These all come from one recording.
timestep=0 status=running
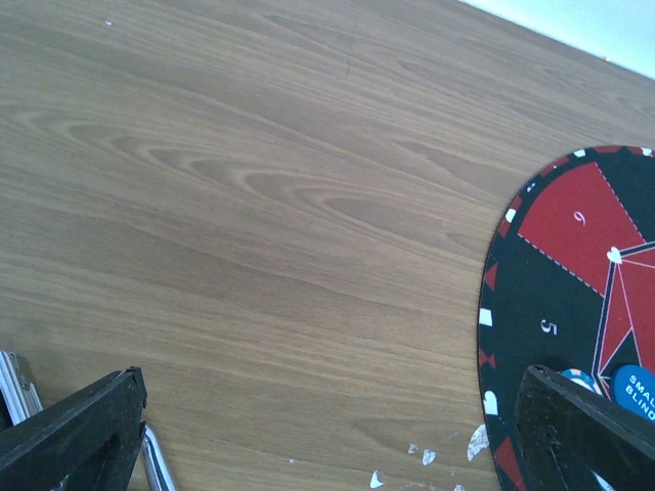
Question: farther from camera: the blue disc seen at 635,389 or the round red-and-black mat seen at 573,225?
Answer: the round red-and-black mat

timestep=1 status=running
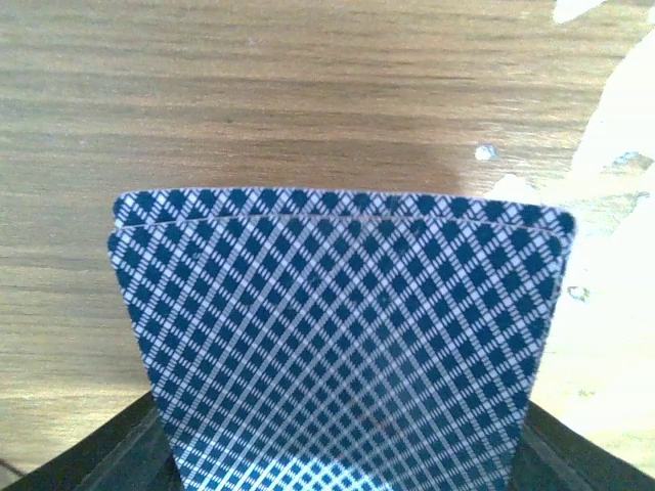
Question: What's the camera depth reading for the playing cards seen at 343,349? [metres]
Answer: 0.060 m

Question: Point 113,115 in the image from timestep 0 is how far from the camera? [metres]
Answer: 0.269 m

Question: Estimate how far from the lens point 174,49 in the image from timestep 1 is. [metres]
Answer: 0.065 m

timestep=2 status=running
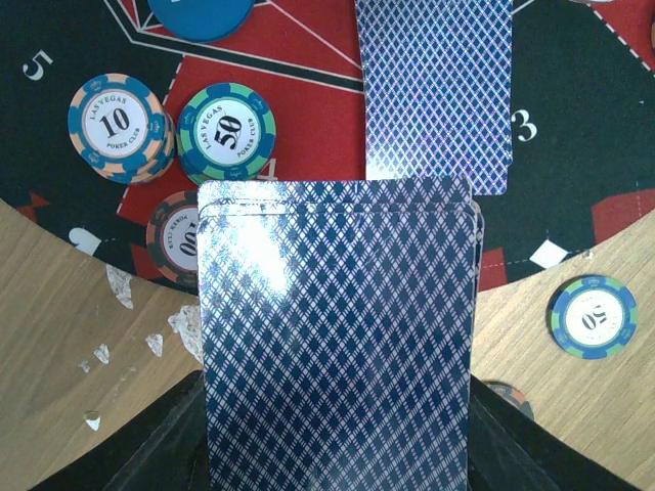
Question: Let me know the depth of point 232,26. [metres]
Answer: 0.171 m

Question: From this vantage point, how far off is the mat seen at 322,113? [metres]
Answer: 0.177 m

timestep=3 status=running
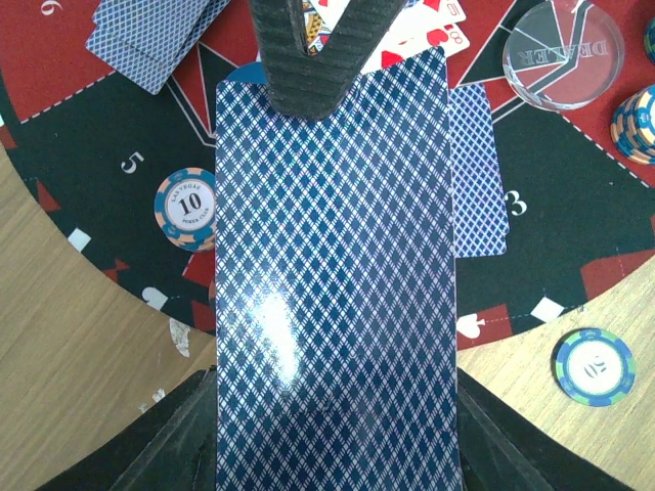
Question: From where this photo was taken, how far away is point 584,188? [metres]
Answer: 0.214 m

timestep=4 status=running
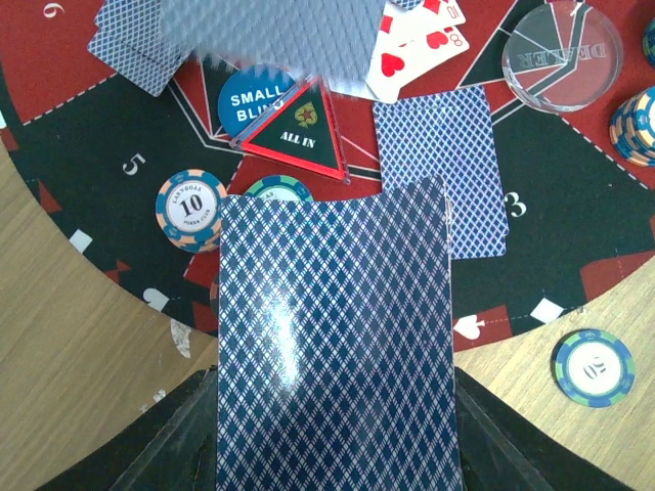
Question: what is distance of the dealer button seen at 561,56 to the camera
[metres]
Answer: 0.218 m

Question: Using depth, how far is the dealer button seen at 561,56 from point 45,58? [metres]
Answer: 0.304 m

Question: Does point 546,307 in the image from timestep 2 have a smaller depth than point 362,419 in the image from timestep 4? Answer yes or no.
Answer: no

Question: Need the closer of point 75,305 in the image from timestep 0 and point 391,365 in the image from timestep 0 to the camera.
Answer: point 75,305 in the image from timestep 0

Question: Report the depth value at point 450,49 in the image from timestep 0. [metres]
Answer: 0.394 m

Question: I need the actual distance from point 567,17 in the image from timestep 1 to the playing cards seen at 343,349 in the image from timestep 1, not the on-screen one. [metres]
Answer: 0.062 m

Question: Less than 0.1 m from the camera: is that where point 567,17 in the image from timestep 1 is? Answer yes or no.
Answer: yes

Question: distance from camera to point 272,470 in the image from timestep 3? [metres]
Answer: 0.082 m

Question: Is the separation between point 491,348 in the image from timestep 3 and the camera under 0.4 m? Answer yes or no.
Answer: yes

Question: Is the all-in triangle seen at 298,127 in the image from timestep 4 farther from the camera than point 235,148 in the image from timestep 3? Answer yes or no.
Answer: yes

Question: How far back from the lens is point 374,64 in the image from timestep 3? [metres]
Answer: 0.220 m

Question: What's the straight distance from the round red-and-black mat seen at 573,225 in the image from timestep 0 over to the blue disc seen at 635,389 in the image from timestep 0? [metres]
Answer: 0.135 m

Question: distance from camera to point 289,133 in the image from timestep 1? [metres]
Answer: 0.071 m

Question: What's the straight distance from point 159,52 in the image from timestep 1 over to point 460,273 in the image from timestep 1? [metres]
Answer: 0.059 m

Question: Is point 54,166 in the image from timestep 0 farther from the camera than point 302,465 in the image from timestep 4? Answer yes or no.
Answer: yes

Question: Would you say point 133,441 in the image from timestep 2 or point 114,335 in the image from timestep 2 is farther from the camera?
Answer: point 114,335 in the image from timestep 2

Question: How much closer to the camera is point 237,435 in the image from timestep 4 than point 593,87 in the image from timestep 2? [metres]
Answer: 0.086 m

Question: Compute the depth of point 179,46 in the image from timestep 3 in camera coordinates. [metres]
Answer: 0.232 m

